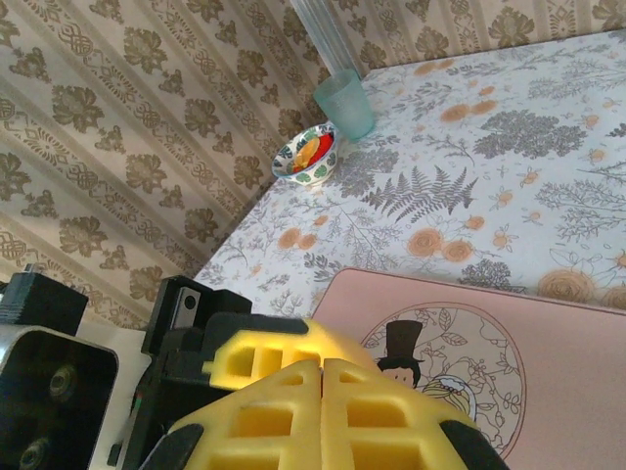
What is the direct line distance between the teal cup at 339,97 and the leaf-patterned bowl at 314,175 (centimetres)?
I get 12.6 centimetres.
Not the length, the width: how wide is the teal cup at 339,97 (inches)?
The teal cup at 339,97: about 2.7 inches.
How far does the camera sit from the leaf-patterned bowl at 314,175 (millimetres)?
587 millimetres or so.
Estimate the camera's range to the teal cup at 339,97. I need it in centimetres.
58.4 centimetres from the camera.
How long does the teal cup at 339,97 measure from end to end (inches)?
around 4.3 inches
